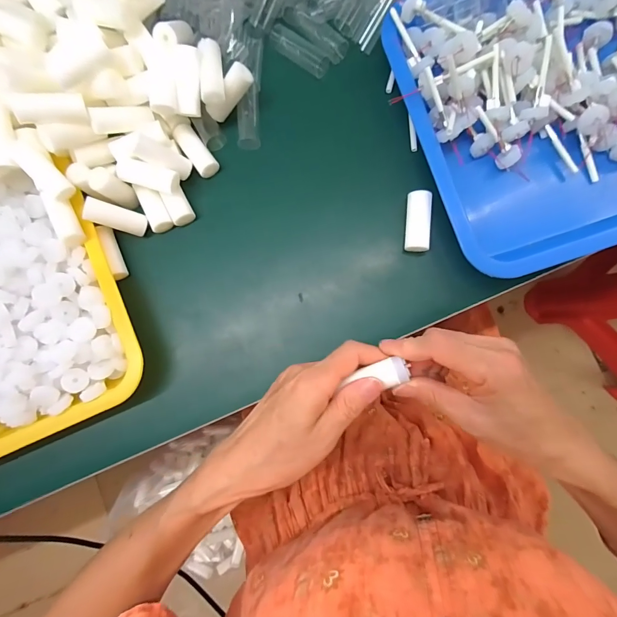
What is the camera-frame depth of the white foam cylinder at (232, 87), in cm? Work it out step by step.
Edges: (246, 67), (212, 118)
Real span parallel to the image plane ≈ 5.6 cm
Span in pixels = √((246 − 212)² + (118 − 67)²) = 61 px
Focal length ≈ 350 px
Depth = focal length × real span / span in pixels = 350 × 5.6 / 61 = 32.1 cm
